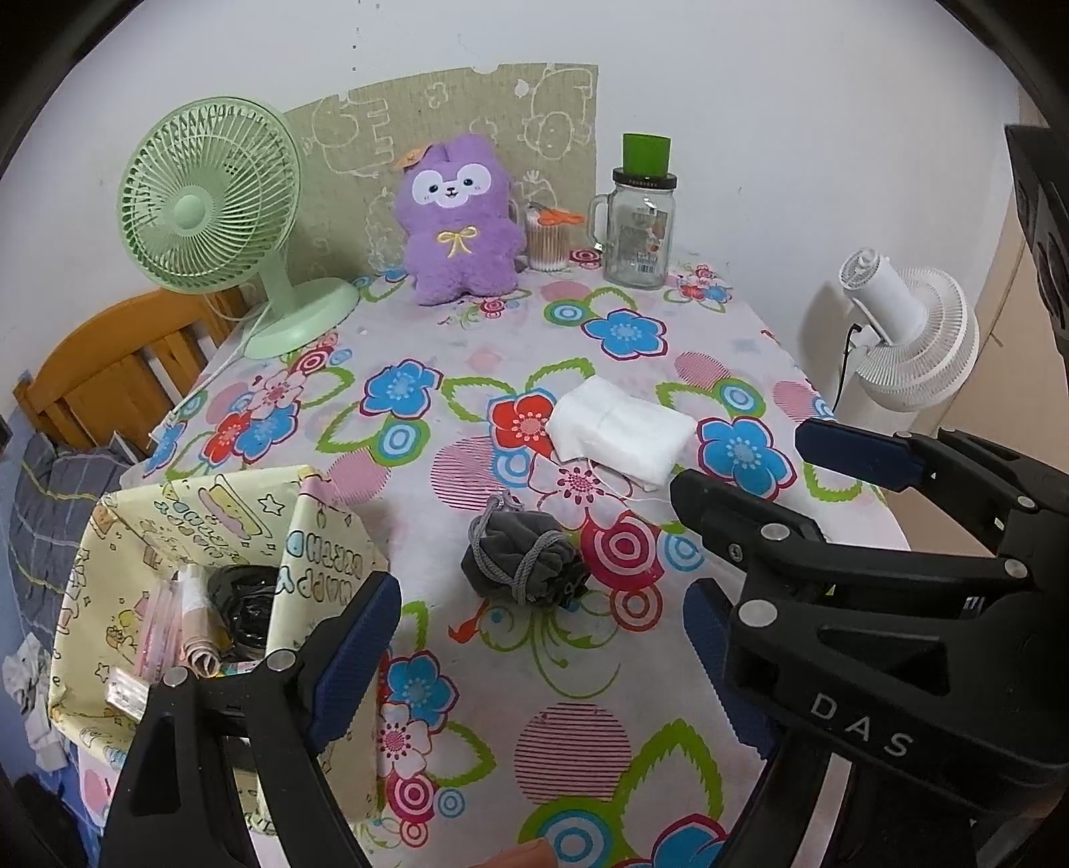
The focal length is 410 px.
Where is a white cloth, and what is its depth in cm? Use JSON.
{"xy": [606, 426], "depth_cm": 26.4}
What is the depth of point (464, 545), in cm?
24.6
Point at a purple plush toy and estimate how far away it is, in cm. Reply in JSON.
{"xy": [451, 209], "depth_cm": 37.7}
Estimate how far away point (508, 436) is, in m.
0.30
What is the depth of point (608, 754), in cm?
16.6
